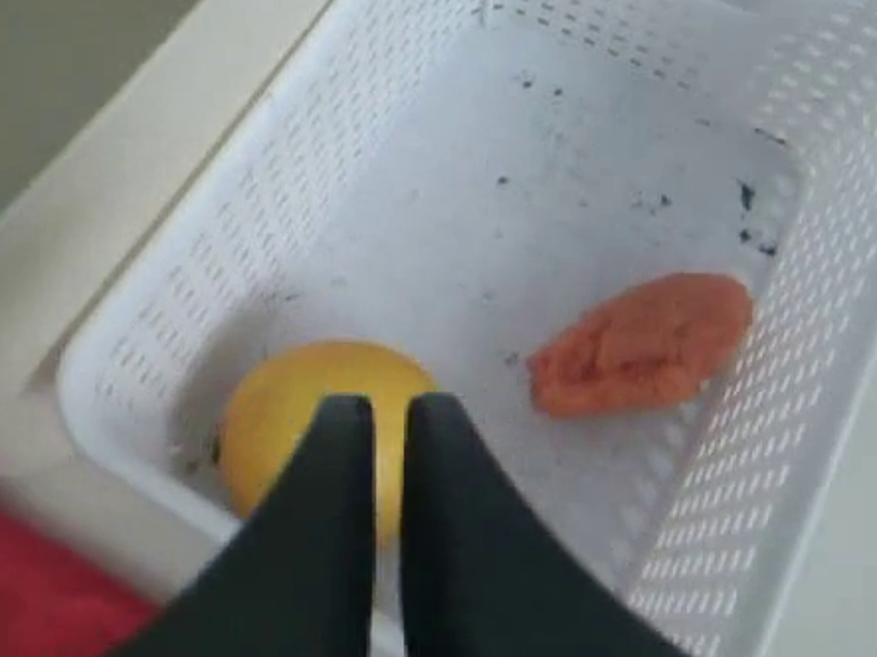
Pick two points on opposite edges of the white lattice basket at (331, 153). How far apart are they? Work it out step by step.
Actual size ≈ 14.6 cm
Edges: (244, 119), (870, 359)
Size in the image = sqrt((870 - 244)^2 + (359 - 119)^2) = 670 px
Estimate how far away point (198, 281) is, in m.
0.236
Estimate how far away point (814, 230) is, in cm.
28.7
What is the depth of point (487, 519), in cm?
8.7
